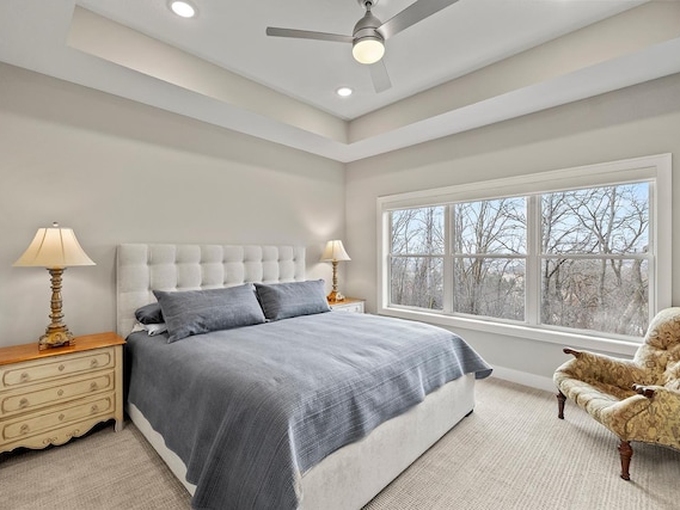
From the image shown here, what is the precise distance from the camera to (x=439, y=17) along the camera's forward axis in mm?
2359

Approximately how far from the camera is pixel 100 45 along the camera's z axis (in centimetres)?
230

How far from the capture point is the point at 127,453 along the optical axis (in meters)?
2.19

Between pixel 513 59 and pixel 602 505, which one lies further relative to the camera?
pixel 513 59

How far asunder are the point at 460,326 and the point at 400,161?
7.15ft

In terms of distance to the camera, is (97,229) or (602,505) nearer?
(602,505)

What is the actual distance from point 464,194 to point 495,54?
1.40 meters

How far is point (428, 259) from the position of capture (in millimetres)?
4326

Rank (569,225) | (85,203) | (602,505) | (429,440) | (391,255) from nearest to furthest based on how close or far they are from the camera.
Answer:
(602,505) → (429,440) → (85,203) → (569,225) → (391,255)

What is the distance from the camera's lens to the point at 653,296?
9.15ft

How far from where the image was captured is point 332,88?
3.33m

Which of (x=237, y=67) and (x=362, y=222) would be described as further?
(x=362, y=222)

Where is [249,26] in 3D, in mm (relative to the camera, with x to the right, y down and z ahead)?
(-668, -1672, 2422)

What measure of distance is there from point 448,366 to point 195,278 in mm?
2411

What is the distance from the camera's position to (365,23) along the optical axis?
6.44ft

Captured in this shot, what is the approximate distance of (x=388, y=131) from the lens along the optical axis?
370 cm

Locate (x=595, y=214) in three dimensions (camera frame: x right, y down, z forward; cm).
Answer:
(236, -38, 314)

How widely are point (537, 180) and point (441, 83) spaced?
133cm

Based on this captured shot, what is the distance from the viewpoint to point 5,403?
2.00 m

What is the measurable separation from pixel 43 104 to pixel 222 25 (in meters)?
1.52

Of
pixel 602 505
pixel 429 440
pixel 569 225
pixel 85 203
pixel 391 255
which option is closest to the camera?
pixel 602 505

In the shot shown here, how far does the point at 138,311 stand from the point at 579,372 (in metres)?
3.57

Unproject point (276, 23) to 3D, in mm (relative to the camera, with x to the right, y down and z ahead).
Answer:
(-463, -1685, 2407)
